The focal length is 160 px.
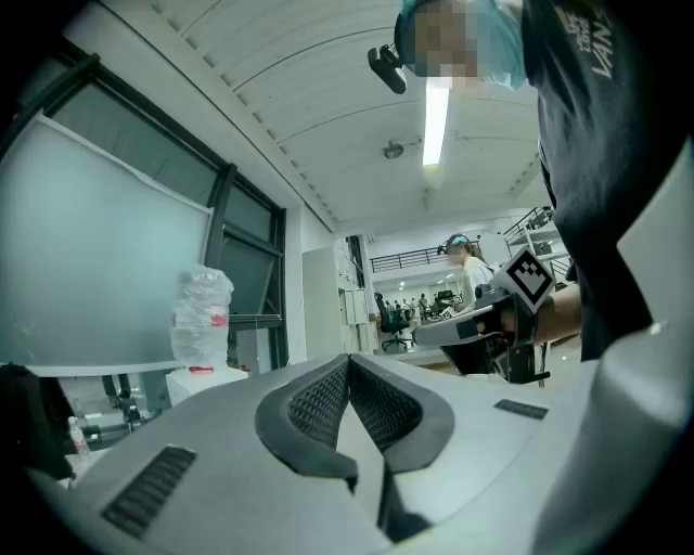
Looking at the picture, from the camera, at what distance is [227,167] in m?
1.363

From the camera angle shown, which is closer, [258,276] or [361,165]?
[258,276]

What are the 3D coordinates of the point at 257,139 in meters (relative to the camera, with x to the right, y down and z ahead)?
(-0.970, -1.473, 1.330)

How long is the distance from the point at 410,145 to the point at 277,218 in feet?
7.174

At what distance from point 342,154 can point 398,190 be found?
129.1 centimetres

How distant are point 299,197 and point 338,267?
50.18 inches

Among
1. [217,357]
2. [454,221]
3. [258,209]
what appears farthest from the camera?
[454,221]

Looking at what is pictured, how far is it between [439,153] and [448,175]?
1.030 metres

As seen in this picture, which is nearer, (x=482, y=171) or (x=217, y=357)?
(x=217, y=357)

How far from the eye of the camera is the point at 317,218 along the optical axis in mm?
2899

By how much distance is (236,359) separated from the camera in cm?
168.6

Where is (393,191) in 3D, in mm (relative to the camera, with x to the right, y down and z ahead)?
(822, -1540, 2738)

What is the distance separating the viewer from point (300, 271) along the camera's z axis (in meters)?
2.039

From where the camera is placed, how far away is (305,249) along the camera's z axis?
222.4cm

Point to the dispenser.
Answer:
(201, 379)

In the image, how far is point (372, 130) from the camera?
1564mm

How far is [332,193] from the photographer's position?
268.0 centimetres

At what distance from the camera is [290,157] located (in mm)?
1831
